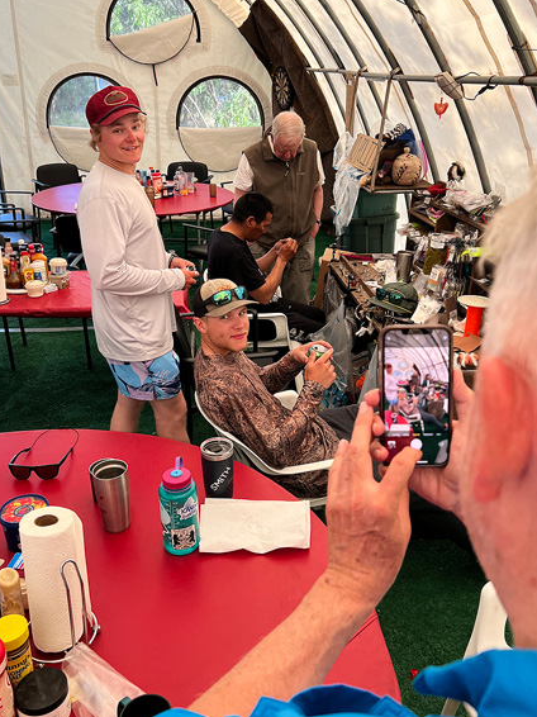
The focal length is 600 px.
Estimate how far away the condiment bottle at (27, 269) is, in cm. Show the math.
Edge pixels: (20, 250), (25, 287)
Physical size ~ 27.3 cm
Size in the image = sqrt((25 - 20)**2 + (287 - 250)**2) = 37 px
Depth = focal length * physical size / size in the image = 600 * 27.3 / 37 = 442.7 cm
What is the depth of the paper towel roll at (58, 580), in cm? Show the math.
Edge pixels: (43, 507), (66, 652)
Physical size ~ 33.6 cm
Size in the image = sqrt((66 - 43)**2 + (652 - 507)**2) = 147 px
Depth = focal length * physical size / size in the image = 600 * 33.6 / 147 = 137.1 cm
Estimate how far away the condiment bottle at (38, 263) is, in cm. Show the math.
Edge pixels: (37, 243), (40, 280)
Physical size ~ 27.8 cm
Size in the image = sqrt((40 - 37)**2 + (280 - 243)**2) = 37 px
Depth = focal length * physical size / size in the image = 600 * 27.8 / 37 = 450.8 cm
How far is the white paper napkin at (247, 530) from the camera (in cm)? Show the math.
Edge pixels: (199, 526), (310, 526)
Physical size ~ 34.1 cm
Size in the image = 310 - 199 = 111 px
Depth = focal length * physical size / size in the image = 600 * 34.1 / 111 = 184.3 cm
